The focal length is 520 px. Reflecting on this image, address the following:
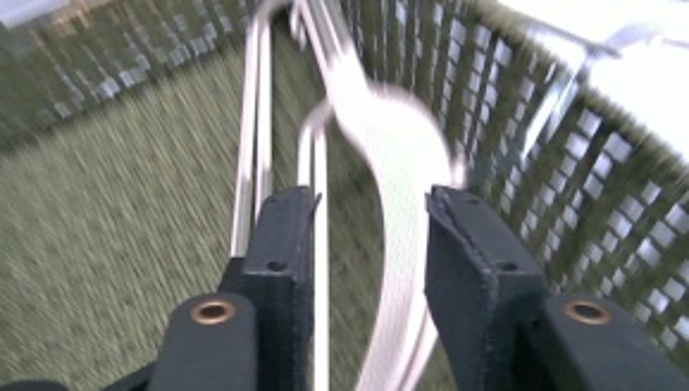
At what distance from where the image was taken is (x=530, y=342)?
0.072m

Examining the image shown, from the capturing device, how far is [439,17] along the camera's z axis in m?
0.211

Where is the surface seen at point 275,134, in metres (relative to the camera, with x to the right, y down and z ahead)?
(-0.041, -0.036, 0.304)

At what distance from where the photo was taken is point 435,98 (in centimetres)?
24.5

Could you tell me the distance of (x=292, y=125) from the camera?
307 millimetres

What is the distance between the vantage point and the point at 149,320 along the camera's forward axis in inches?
9.68

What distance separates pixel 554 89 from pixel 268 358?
14.2 centimetres

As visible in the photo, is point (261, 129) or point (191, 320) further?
point (261, 129)

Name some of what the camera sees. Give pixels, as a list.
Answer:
- white hanger (396, 170)

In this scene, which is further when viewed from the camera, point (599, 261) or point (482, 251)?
point (599, 261)

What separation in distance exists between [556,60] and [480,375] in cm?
12.4

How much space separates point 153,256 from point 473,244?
0.218 meters

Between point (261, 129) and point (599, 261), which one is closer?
point (599, 261)

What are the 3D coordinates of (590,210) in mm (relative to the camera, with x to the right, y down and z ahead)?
(88, 6, 191)

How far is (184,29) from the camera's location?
1.045 feet

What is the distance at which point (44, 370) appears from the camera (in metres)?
0.234

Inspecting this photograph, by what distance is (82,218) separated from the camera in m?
0.279

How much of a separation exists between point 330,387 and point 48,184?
200 mm
